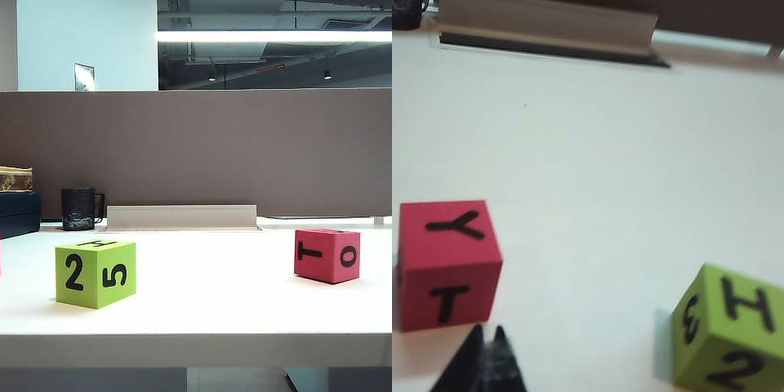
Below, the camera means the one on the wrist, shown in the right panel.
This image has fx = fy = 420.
Check: the pinkish-red block @ x=448, y=264 lies to the left of the end effector?
Answer:
Yes
Check: the lime green block @ x=738, y=326 lies to the left of the end effector?
Answer:
No
How far should I advance the hand so its fingertips are level with the pinkish-red block @ x=448, y=264, in mm? Just the number.
Answer:
99
how far forward must the claw go to be level with the lime green block @ x=738, y=326
I need it in mm. Just the number.
Answer:
90
